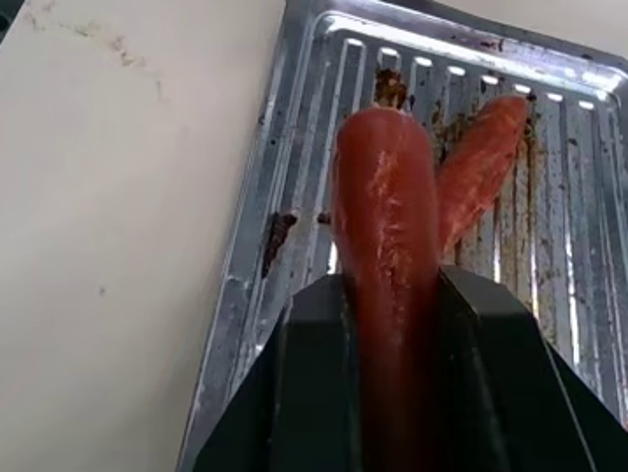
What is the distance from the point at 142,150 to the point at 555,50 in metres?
0.14

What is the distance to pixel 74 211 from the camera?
18.4 cm

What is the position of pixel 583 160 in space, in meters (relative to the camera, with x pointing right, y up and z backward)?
(0.089, 0.025, -0.223)

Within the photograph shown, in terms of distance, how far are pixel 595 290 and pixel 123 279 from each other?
0.13 metres

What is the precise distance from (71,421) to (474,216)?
0.12 m

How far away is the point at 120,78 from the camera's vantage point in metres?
0.21

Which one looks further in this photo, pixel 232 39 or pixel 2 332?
pixel 232 39

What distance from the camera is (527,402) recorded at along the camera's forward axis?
0.06m

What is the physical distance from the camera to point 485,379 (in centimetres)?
6.7

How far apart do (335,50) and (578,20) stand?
0.11 metres

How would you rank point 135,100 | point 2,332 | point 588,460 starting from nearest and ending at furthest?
point 588,460 < point 2,332 < point 135,100

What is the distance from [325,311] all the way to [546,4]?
0.750 ft

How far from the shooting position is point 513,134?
0.20 metres

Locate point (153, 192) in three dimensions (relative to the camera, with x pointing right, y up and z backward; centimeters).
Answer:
(-4.3, 1.2, -19.2)

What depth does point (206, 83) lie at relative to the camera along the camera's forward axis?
0.21 m

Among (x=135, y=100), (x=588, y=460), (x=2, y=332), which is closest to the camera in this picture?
(x=588, y=460)

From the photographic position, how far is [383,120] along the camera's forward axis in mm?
97

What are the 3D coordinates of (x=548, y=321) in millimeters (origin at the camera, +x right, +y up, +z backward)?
(66, -24, -192)

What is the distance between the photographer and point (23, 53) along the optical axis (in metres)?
0.21

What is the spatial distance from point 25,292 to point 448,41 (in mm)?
154

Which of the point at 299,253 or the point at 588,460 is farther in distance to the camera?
the point at 299,253

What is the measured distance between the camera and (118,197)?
189 mm

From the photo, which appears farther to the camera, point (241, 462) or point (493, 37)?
point (493, 37)
